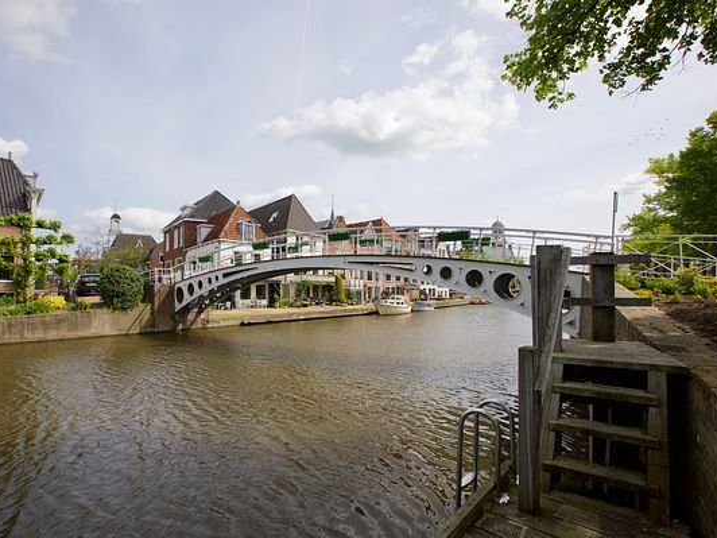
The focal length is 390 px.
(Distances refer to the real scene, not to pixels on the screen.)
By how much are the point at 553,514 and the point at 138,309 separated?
2397cm

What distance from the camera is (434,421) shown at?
26.6 ft

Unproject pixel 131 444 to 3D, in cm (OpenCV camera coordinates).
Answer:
(-411, 317, 699)

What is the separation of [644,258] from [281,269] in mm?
16042

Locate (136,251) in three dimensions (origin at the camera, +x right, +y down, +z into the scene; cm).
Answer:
(-2440, -190, 4253)

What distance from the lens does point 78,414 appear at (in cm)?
846

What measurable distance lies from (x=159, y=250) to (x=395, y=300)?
1063 inches

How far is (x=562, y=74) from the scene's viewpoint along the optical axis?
6.78 m

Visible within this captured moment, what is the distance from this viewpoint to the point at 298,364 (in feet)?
45.3

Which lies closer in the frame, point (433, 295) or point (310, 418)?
point (310, 418)

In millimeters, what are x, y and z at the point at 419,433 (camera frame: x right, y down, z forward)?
(1167, 3145, 7465)

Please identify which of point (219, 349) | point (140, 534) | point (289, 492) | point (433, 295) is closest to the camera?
point (140, 534)

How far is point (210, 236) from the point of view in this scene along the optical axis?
33.7 metres

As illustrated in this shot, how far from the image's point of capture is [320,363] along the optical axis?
14.0 meters

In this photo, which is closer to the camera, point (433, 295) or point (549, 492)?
point (549, 492)

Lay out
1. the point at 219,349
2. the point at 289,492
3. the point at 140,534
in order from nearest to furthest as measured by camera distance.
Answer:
the point at 140,534 < the point at 289,492 < the point at 219,349

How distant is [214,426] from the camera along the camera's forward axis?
7820 mm

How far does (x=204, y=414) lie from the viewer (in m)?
8.52

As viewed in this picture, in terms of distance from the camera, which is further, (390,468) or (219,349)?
(219,349)

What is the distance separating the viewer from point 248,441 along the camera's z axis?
23.3ft

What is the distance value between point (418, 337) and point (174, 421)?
14561mm

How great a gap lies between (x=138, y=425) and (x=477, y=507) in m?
7.43

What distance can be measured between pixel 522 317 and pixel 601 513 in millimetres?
34875
